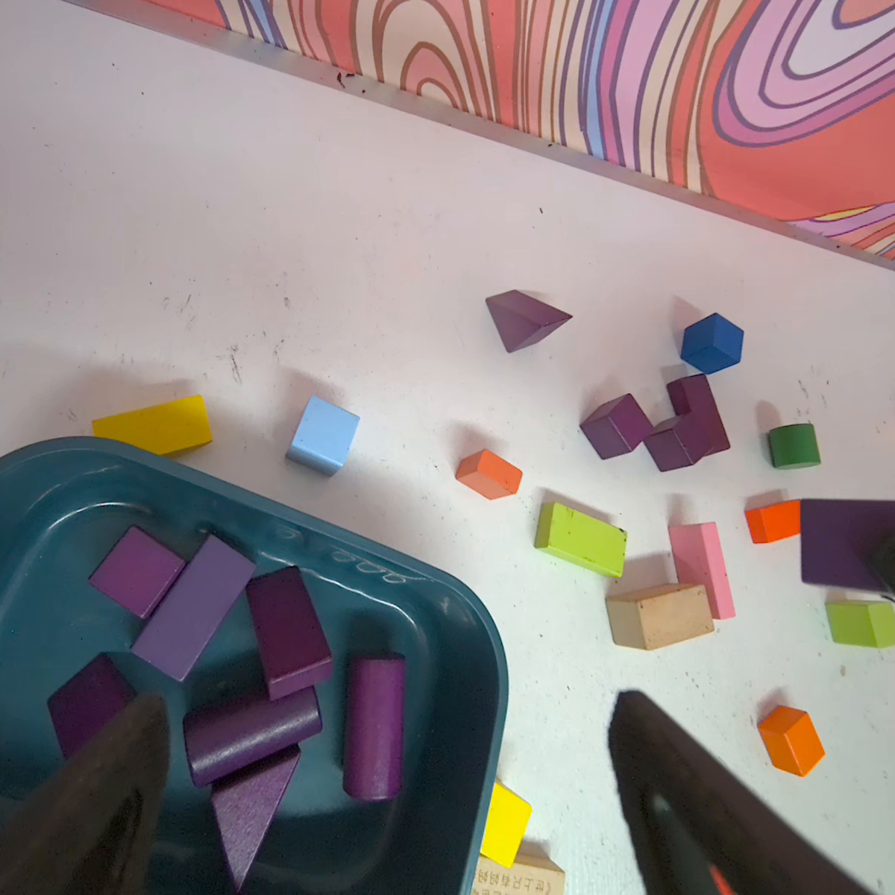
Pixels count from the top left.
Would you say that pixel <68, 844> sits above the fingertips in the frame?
no
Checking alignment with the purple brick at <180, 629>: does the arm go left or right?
left
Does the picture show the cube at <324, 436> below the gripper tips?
no
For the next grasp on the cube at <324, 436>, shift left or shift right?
left
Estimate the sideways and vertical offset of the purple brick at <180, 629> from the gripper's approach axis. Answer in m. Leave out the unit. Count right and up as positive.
[-0.100, -0.096]
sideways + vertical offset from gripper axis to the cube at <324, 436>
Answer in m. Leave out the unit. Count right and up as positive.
[-0.035, -0.034]
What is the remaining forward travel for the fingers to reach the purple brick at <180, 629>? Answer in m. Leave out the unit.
0.113
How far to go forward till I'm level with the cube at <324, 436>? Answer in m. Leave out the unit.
0.181
